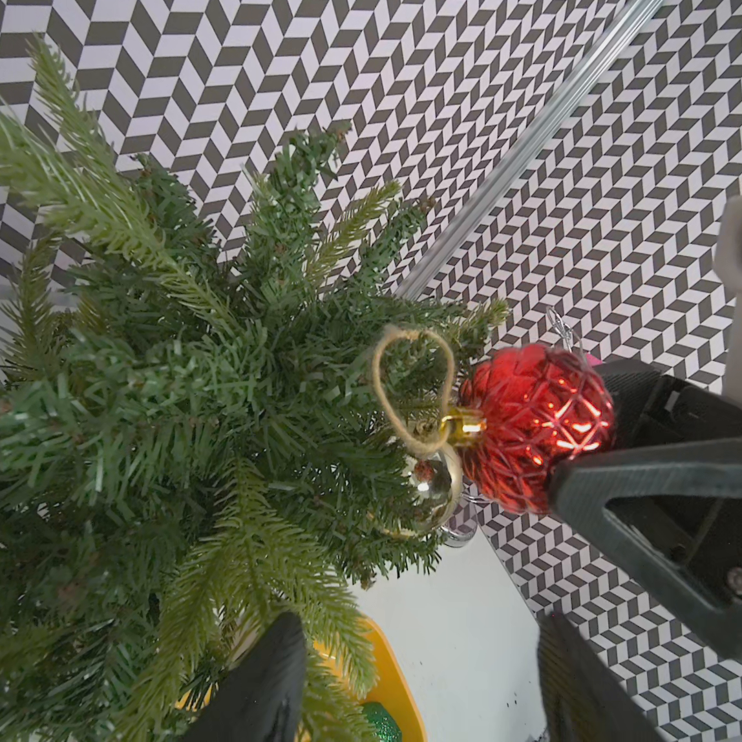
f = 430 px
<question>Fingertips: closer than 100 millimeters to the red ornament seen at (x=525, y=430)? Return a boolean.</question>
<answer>True</answer>
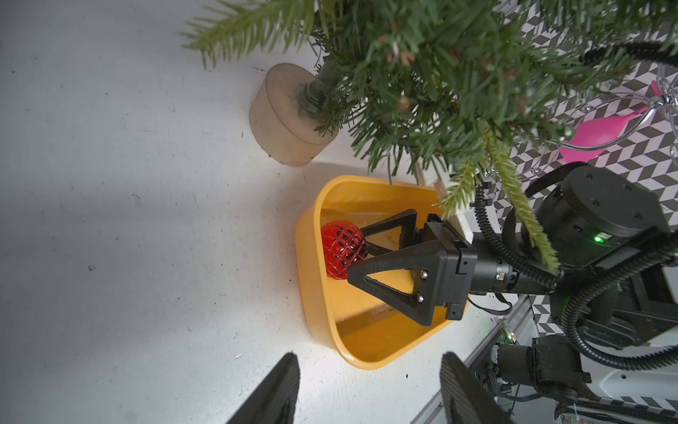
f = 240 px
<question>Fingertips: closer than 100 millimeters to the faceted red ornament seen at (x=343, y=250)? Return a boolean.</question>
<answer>False</answer>
